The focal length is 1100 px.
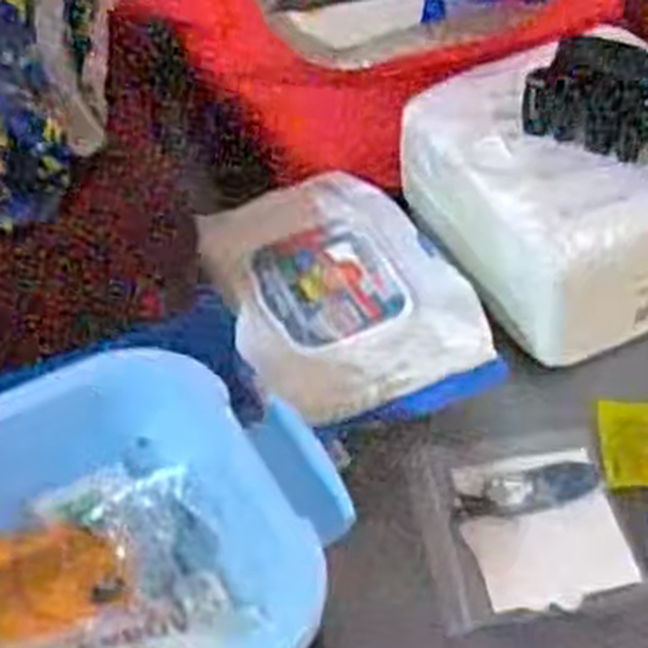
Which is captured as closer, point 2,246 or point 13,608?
point 13,608

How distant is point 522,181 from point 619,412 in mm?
117

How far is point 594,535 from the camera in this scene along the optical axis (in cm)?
45.7

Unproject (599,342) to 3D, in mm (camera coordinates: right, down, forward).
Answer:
(132, 9, 519)

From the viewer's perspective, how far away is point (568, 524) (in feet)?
1.514

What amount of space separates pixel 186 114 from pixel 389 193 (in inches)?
4.49

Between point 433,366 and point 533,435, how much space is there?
0.059 meters

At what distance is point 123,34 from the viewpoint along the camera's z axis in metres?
0.549

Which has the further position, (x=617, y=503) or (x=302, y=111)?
(x=302, y=111)

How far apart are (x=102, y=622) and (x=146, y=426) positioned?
77 millimetres

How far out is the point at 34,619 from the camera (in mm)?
428

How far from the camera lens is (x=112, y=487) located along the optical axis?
1.473 feet

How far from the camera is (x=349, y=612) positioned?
1.393 feet

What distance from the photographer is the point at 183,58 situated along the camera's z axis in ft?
1.867

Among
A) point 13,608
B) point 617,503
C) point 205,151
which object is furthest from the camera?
point 205,151

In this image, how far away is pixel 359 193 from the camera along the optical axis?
57.7 centimetres

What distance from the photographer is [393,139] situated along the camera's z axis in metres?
0.588

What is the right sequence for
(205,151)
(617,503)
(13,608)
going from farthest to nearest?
(205,151) → (617,503) → (13,608)

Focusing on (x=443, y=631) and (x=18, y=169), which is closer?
(x=443, y=631)

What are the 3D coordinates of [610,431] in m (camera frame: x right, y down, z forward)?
(0.131, 0.049, 0.499)

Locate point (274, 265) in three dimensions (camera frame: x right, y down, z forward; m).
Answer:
(-0.024, -0.029, 0.546)

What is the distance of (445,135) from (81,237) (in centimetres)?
18.7

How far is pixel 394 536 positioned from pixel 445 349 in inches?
3.48
